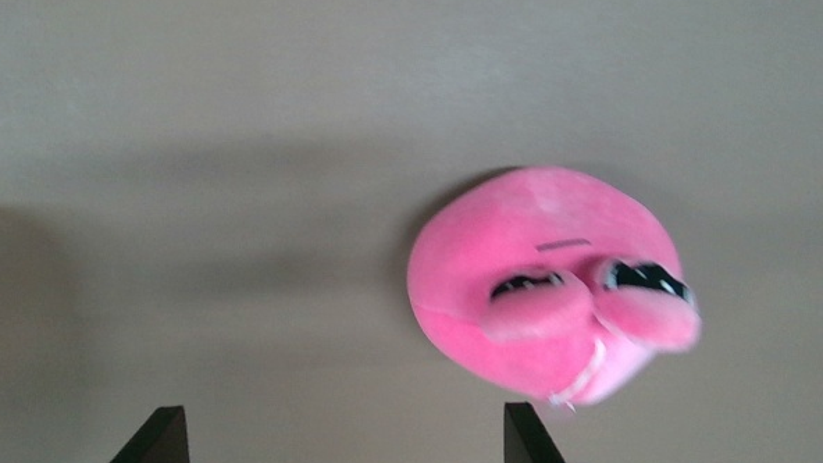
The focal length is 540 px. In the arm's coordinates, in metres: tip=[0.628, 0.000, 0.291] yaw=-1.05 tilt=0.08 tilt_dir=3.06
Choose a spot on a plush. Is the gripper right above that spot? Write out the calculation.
Plush: pixel (547, 284)
Where the gripper would land: (380, 226)
Offset right in the image ≈ 0.096 m
Offset up in the image ≈ -0.001 m
Image right, in the arm's axes = (cos(yaw), sin(yaw)) = (cos(-1.05), sin(-1.05)) = (0.498, -0.867)
Image up, in the arm's axes = (-sin(yaw), cos(yaw)) = (0.867, 0.498)
Move = offset right * image right + offset up * image up = 0.096 * (0.498, -0.867) + (-0.001) * (0.867, 0.498) = (0.047, -0.084) m
Target = tip + move = (0.628, 0.000) + (0.047, -0.084) = (0.675, -0.084) m
Length of the move = sqrt(0.047^2 + (-0.084)^2) = 0.096 m
Lined up (within 0.02 m)? 0.096 >= 0.02, so no
